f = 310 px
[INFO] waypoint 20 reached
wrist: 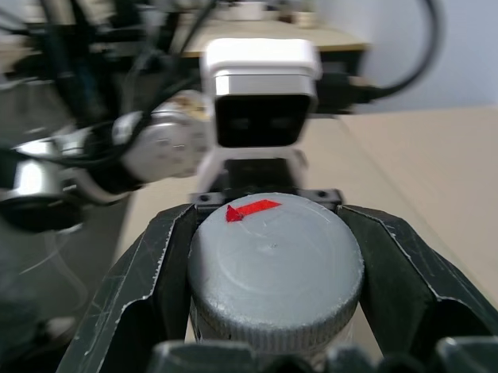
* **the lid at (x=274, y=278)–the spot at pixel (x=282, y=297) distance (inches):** 0.2
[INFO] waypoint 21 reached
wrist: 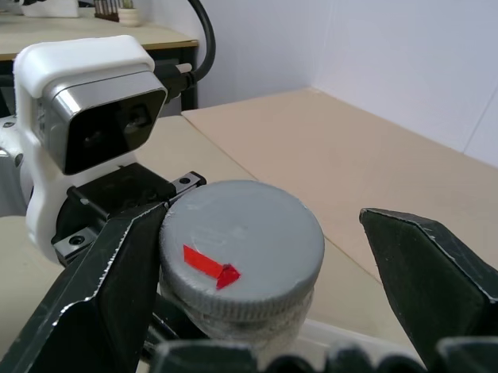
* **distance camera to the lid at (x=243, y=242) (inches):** 3.5
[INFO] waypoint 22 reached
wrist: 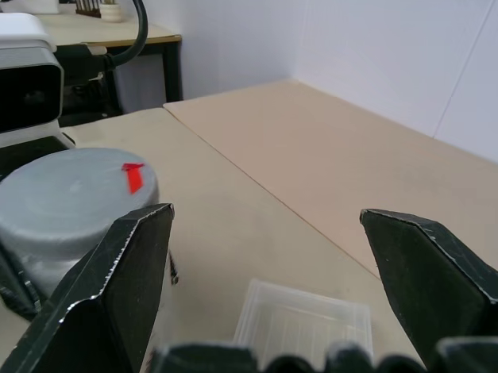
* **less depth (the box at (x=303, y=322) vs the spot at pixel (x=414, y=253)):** spot at pixel (x=414, y=253)
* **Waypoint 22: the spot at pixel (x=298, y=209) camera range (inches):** 16.4
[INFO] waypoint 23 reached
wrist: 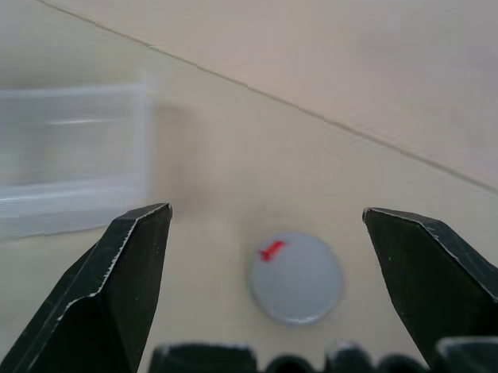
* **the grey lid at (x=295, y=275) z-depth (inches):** 6.2
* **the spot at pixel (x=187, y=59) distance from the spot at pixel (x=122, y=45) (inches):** 2.5
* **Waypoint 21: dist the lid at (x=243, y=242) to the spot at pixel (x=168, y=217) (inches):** 1.0
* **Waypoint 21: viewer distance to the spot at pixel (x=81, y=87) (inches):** 4.0
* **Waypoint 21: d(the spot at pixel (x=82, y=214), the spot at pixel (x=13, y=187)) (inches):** 2.5
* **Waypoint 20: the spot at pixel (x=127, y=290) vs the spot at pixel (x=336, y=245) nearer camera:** spot at pixel (x=127, y=290)
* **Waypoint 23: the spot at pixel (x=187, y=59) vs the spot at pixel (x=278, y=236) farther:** spot at pixel (x=187, y=59)
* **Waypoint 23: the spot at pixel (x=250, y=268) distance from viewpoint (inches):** 6.5
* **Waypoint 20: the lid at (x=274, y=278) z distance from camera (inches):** 3.1
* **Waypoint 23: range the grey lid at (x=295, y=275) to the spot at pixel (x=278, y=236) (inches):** 0.9
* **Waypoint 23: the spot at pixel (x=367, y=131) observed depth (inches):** 9.0
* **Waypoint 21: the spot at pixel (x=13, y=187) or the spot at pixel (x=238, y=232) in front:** spot at pixel (x=238, y=232)
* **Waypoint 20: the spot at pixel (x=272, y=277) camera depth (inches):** 3.1
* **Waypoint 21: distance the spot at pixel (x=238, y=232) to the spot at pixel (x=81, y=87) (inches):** 2.8
